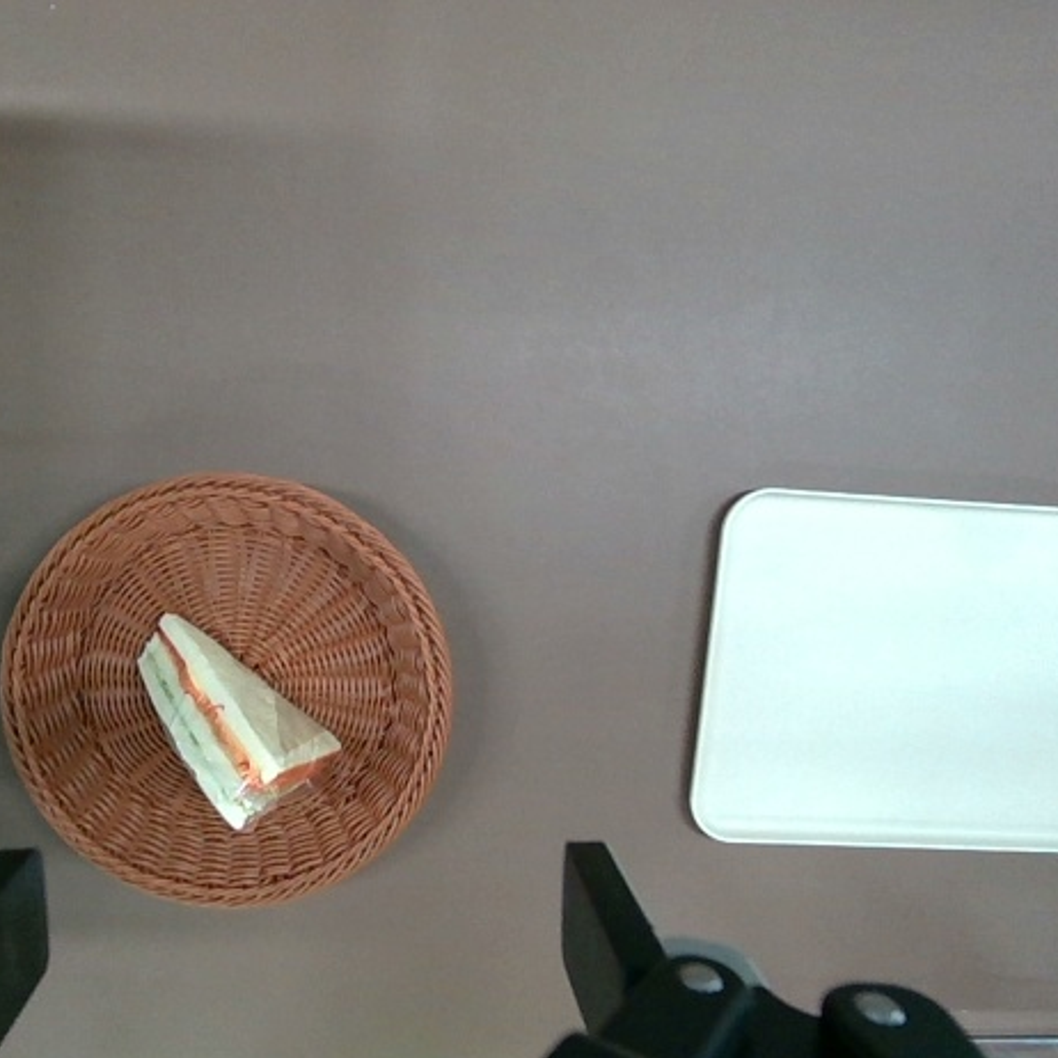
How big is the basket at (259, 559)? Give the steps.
Real size ≈ 28.8 cm
Opposite edges: (1, 690), (449, 690)
Size in pixels = 449 - 1 = 448 px
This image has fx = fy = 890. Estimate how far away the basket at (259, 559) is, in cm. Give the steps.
Depth = focal length * real size / size in pixels = 890 * 28.8 / 448 = 57.2 cm
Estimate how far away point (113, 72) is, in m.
0.569
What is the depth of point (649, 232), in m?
0.601
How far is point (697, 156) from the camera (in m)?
0.596
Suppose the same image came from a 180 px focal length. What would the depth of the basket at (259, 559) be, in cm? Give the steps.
Depth = focal length * real size / size in pixels = 180 * 28.8 / 448 = 11.6 cm
